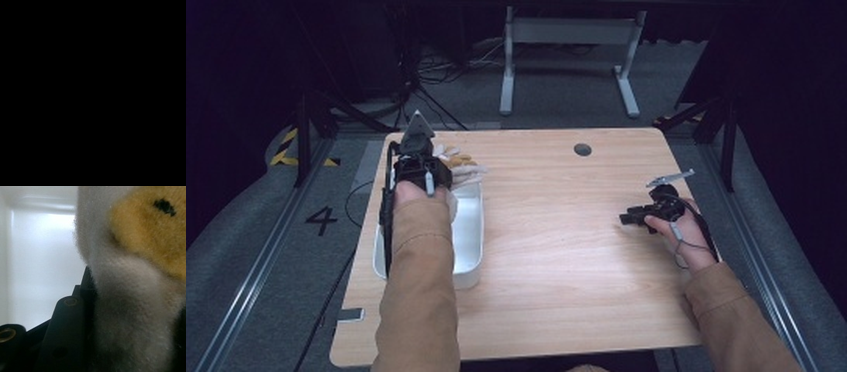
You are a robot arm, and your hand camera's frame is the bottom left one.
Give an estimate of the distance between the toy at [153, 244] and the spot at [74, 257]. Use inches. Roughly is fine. Approximately 8 in
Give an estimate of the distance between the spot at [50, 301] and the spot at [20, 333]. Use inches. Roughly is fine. Approximately 7 in
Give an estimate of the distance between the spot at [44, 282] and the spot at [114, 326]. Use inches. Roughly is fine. Approximately 8 in
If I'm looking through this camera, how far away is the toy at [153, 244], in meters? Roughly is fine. Approximately 0.06 m
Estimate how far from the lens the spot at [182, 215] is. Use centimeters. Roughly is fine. Approximately 6 cm
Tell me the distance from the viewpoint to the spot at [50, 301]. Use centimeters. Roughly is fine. Approximately 25 cm
